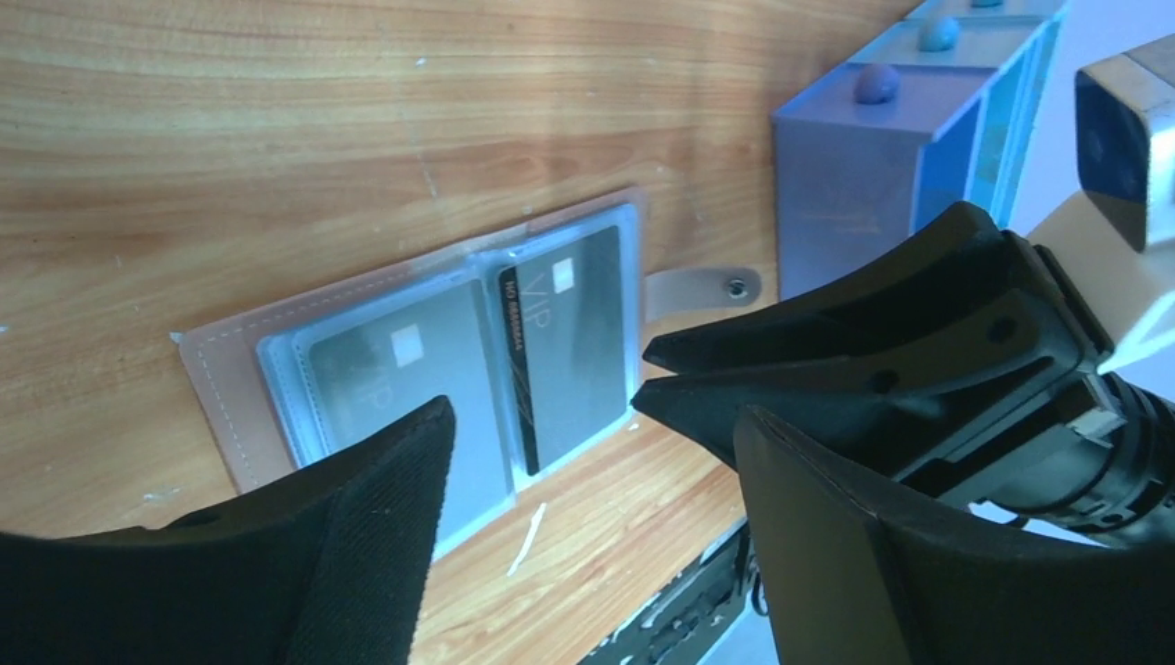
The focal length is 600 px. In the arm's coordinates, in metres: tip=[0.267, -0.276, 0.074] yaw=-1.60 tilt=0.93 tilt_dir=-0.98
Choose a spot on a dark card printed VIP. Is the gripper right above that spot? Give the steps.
Dark card printed VIP: pixel (560, 290)
Going straight down, the gripper lands at: (467, 351)
Gap right in the image ~ 0.040 m
Gap up in the image ~ 0.011 m
Image right, in the arm's axes = (cos(yaw), sin(yaw)) = (cos(-1.60), sin(-1.60)) = (-0.029, -1.000)
Image up, in the arm's axes = (-sin(yaw), cos(yaw)) = (1.000, -0.029)
Move = gap right * image right + gap up * image up = 0.040 * (-0.029, -1.000) + 0.011 * (1.000, -0.029) = (0.010, -0.040) m
Target = tip + move = (0.267, -0.276) + (0.010, -0.040) = (0.277, -0.316) m
Length of the move = sqrt(0.010**2 + (-0.040)**2) = 0.041 m
Lined up (within 0.02 m)? 0.041 >= 0.02, so no
